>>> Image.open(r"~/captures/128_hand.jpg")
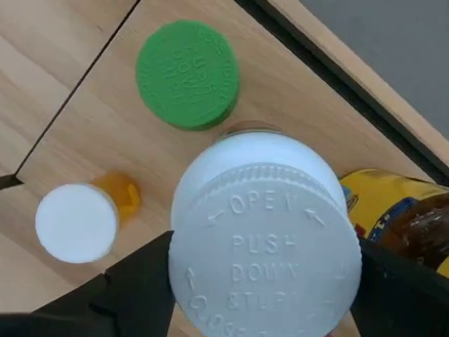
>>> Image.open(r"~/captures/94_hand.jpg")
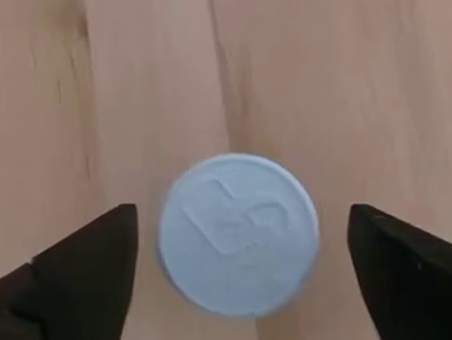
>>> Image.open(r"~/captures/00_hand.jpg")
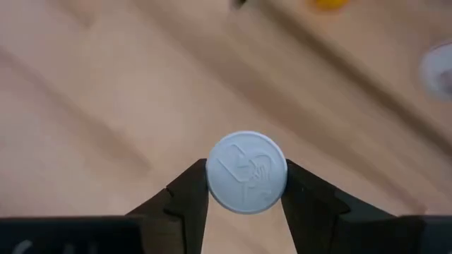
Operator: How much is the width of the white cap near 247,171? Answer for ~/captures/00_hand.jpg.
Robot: Roughly 3.2 centimetres.
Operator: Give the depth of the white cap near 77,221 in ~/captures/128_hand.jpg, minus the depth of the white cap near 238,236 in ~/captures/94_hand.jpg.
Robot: 8.9 centimetres.
